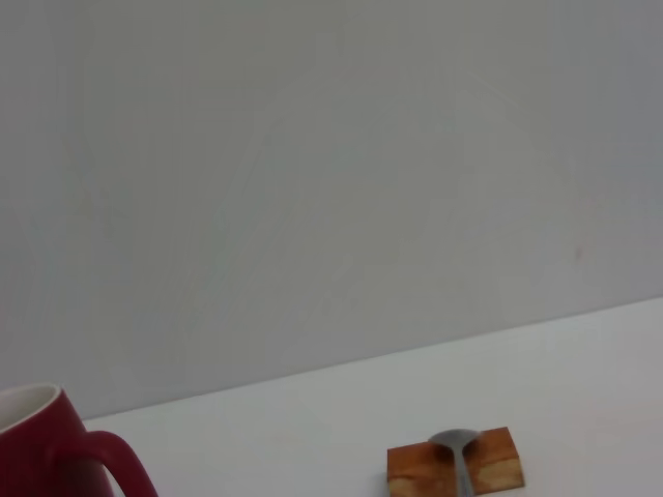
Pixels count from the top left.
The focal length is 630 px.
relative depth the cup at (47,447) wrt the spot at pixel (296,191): -0.196 m
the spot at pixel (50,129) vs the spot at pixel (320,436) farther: the spot at pixel (50,129)
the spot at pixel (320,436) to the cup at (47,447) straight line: 0.163 m
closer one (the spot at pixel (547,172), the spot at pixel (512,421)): the spot at pixel (512,421)
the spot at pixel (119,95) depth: 0.456 m
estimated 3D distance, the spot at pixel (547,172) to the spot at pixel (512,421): 0.199 m
